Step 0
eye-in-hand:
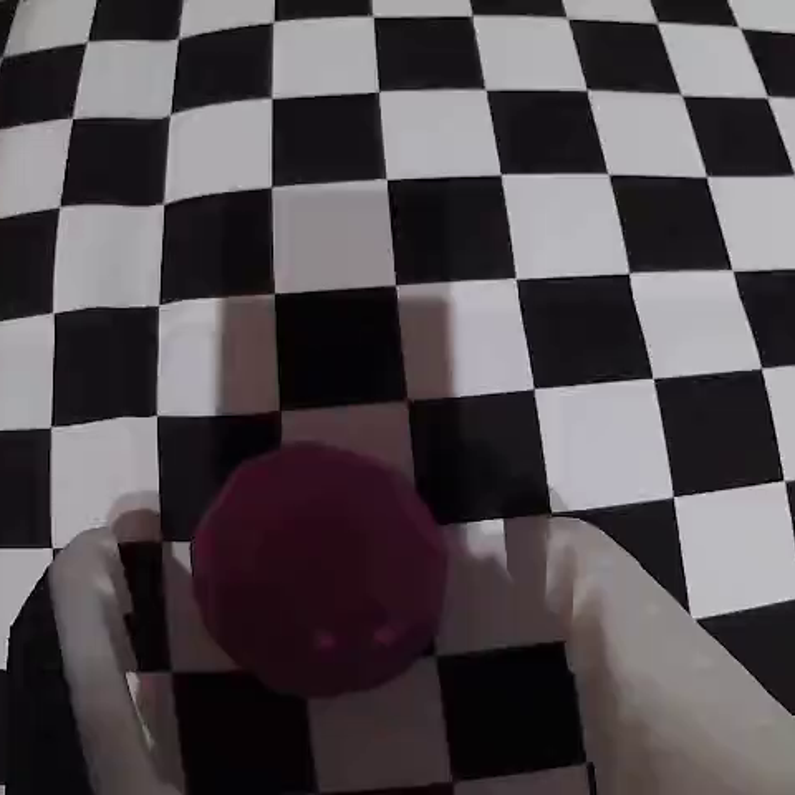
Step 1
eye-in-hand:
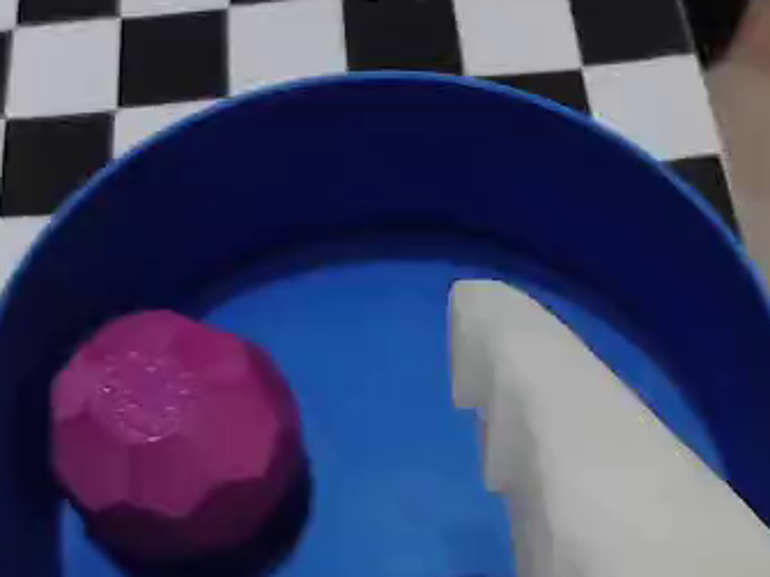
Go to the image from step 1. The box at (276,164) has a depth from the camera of 178 mm.
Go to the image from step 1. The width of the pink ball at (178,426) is 33 mm.
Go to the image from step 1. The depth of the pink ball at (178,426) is 154 mm.
